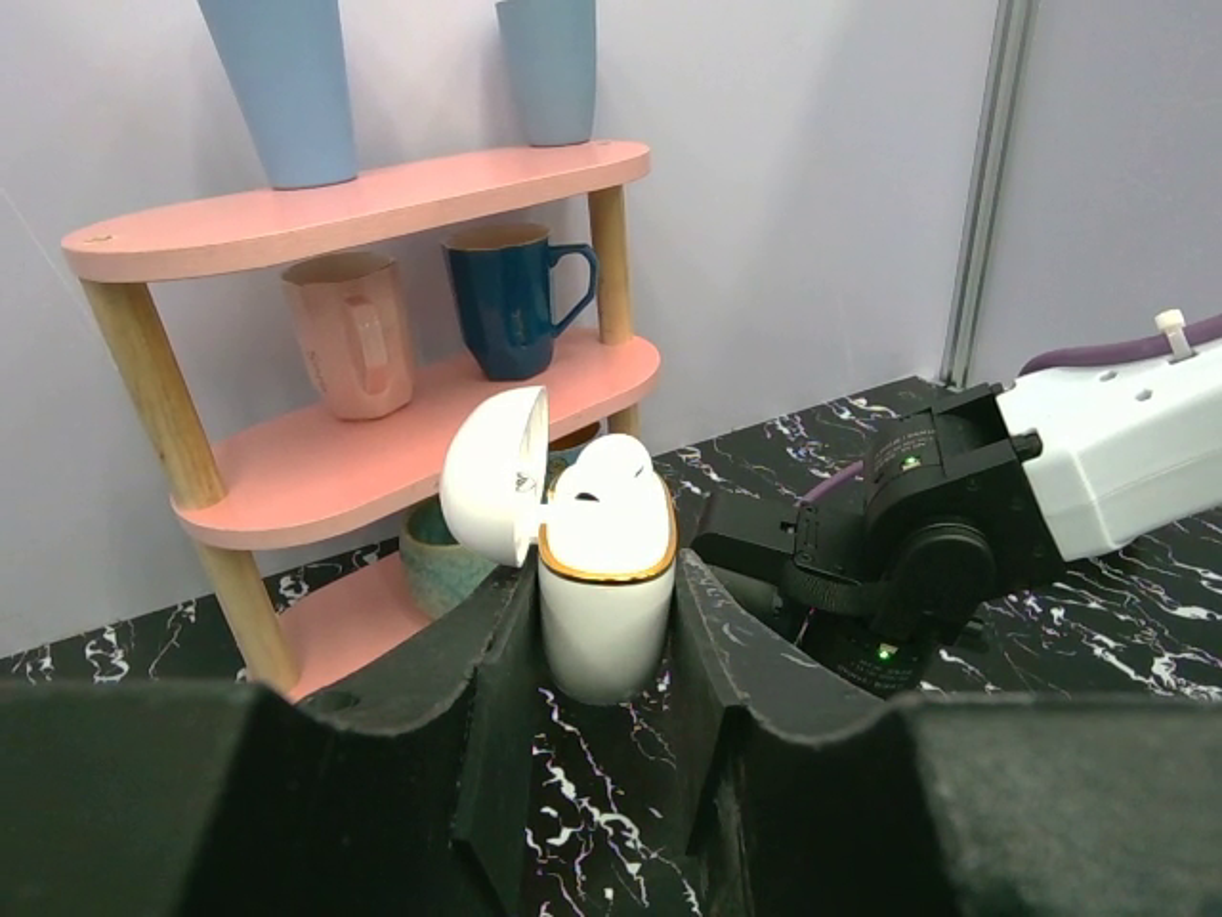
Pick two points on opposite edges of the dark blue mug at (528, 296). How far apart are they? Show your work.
Actual size ≈ 11.5 cm
Edges: (514, 224), (543, 369)
Size in pixels = sqrt((543 - 514)^2 + (369 - 224)^2) = 148 px
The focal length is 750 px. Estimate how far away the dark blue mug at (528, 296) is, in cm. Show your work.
Depth = focal length * actual size / size in pixels = 750 * 11.5 / 148 = 58.3 cm
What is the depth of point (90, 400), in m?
0.593
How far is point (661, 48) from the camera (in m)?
0.676
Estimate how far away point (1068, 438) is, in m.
0.255
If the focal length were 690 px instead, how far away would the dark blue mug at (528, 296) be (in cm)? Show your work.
Depth = focal length * actual size / size in pixels = 690 * 11.5 / 148 = 53.6 cm
